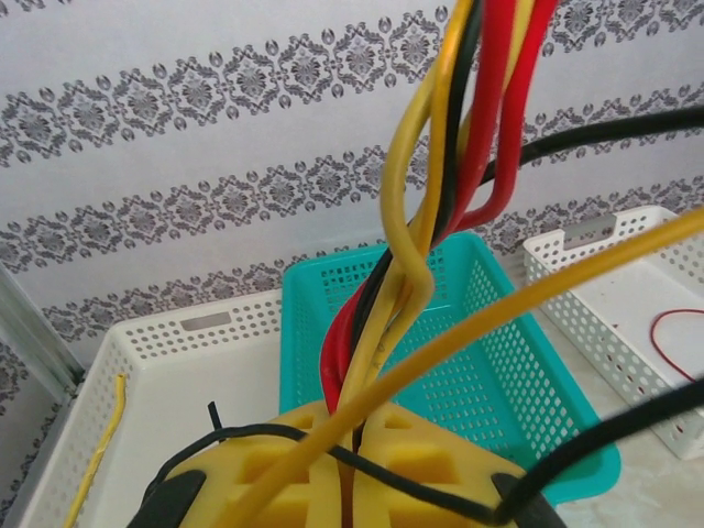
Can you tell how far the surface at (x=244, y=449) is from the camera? Depth: 71 millimetres.
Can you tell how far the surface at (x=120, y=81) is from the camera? Depth: 448 millimetres.
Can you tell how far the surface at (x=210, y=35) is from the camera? Depth: 433 millimetres.
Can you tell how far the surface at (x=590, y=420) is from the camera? Depth: 344 millimetres.
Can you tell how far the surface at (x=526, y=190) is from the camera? Depth: 579 millimetres.
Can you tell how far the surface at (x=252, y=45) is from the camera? Depth: 443 millimetres.
